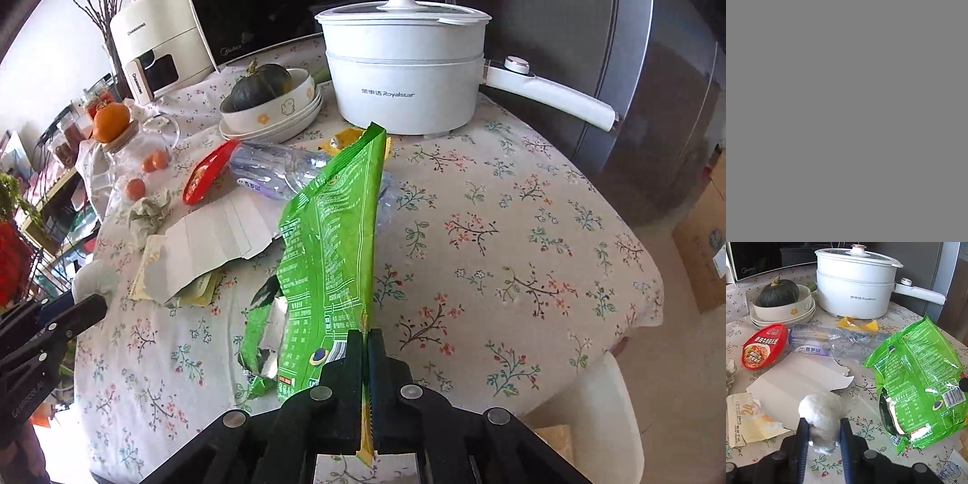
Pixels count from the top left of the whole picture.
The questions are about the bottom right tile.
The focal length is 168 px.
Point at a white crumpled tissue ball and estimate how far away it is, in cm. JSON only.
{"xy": [823, 412], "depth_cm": 10.9}
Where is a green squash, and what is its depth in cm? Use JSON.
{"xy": [780, 300], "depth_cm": 34.4}
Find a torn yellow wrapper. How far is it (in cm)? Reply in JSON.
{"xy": [749, 420], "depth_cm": 23.7}
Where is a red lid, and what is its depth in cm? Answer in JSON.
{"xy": [764, 346], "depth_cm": 31.9}
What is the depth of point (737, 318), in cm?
46.3
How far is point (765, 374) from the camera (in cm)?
29.2
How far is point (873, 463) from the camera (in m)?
0.070
